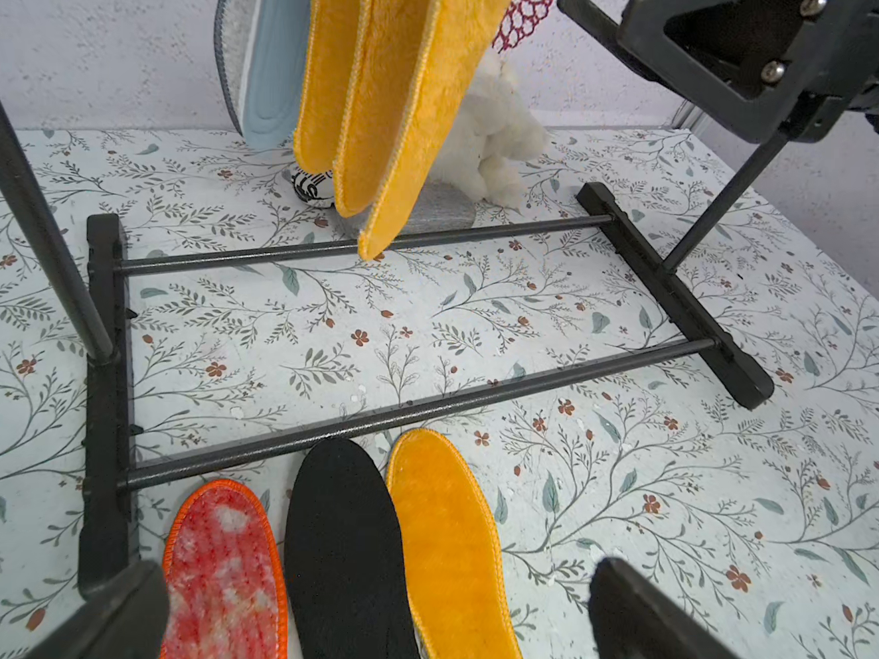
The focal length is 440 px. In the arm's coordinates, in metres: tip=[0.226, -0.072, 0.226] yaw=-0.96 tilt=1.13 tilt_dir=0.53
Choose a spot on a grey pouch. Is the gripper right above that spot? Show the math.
Grey pouch: at (438, 208)
Going straight down, the gripper lands at: (331, 652)
Error right in the image ≈ 0.089 m
Error up in the image ≈ 0.388 m
Image right, in the arm's axes = (cos(yaw), sin(yaw)) = (cos(-0.96), sin(-0.96)) = (0.574, -0.819)
Image up, in the arm's axes = (-sin(yaw), cos(yaw)) = (0.819, 0.574)
Move = error right × image right + error up × image up = 0.089 × (0.574, -0.819) + 0.388 × (0.819, 0.574) = (0.369, 0.150) m
New position = tip + move = (0.226, -0.072) + (0.369, 0.150) = (0.595, 0.078) m
Length of the move = √(0.369² + 0.150²) = 0.398 m
Lined up (within 0.02 m)? 0.398 ≥ 0.02, so no
